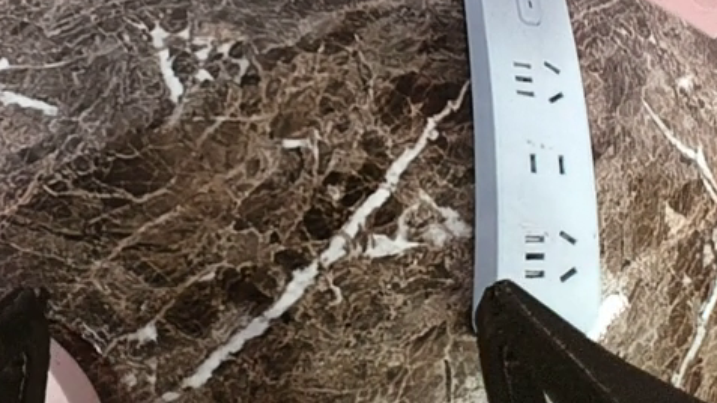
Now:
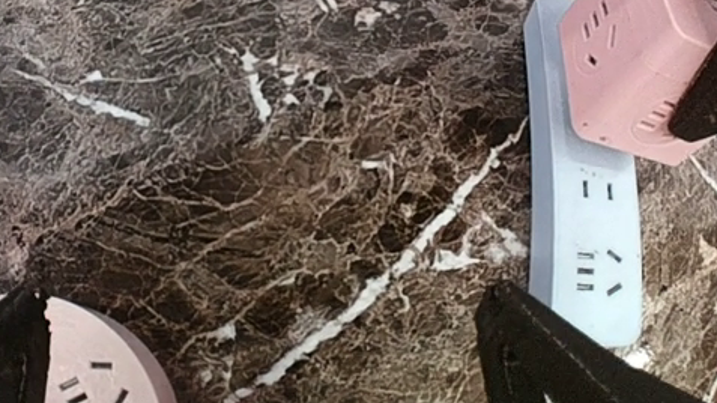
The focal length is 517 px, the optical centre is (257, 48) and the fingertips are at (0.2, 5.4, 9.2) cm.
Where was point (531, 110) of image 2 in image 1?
[472, 73]
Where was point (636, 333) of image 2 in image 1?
[596, 314]
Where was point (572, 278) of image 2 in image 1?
[520, 265]
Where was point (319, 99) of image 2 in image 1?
[235, 74]
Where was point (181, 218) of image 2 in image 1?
[93, 213]
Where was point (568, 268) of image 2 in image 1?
[515, 254]
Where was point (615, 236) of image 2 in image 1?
[568, 215]
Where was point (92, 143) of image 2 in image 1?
[1, 137]
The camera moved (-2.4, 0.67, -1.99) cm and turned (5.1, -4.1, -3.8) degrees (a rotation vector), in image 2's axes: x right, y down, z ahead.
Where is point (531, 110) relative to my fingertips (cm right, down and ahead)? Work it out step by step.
In image 1: (472, 73)
Lens distortion: too large to triangulate
Depth by eye: about 22.2 cm
Right of the camera: about 13.1 cm
Down from the camera: about 3.0 cm
From the fingertips = (right, down, depth) - fingertips = (13.1, 3.0, 22.2) - (0.2, 5.4, 9.2) = (12.9, -2.4, 13.0) cm
If I closed now, would that point be between the fingertips? no
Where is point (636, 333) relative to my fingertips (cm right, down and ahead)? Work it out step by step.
In image 1: (596, 314)
Lens distortion: too large to triangulate
Depth by eye: about 13.9 cm
Right of the camera: about 14.5 cm
Down from the camera: about 10.9 cm
From the fingertips = (right, down, depth) - fingertips = (14.5, 10.9, 13.9) - (0.2, 5.4, 9.2) = (14.3, 5.5, 4.7) cm
If I closed now, would that point be between the fingertips? no
